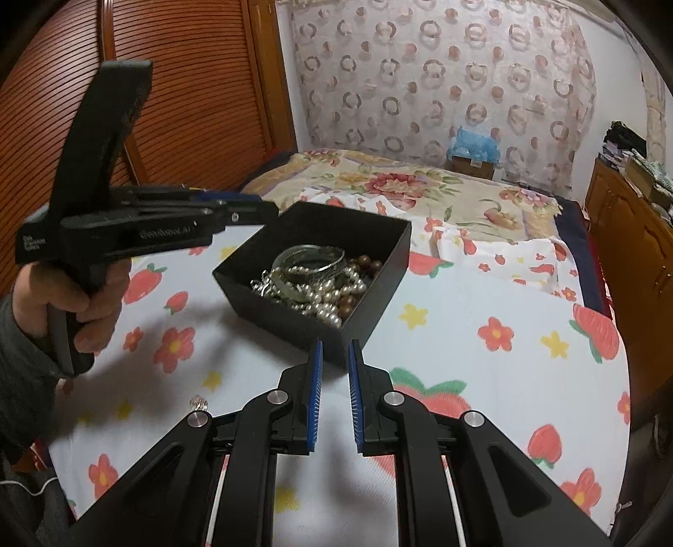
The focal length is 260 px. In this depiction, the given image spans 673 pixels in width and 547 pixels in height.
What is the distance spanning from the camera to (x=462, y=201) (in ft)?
2.993

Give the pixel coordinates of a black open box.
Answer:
(396, 240)

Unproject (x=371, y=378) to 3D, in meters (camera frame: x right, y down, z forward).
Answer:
(0.014, 0.036, 0.094)

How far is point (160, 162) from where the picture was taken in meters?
0.708

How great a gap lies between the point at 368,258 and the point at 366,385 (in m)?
0.177

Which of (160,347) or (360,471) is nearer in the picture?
(360,471)

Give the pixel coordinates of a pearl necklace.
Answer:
(332, 293)

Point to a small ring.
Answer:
(199, 404)

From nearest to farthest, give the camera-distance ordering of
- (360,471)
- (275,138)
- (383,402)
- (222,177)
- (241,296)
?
(383,402) → (360,471) → (241,296) → (222,177) → (275,138)

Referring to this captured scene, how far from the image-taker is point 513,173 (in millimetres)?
1446

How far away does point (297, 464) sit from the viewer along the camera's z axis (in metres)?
0.141

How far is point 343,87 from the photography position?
1.617 m

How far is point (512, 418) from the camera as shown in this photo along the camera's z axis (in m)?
0.137

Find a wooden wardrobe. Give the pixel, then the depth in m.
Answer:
(189, 93), 0.684 m

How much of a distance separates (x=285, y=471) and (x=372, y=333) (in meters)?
0.129

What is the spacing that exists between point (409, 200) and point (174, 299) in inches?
34.87

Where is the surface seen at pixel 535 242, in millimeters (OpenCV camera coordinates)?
(618, -127, 620)

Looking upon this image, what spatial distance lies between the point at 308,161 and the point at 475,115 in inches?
50.01

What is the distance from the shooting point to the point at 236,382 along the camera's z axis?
0.624 ft

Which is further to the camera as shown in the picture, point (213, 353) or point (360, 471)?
point (213, 353)

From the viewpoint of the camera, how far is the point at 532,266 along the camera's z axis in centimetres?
55.1
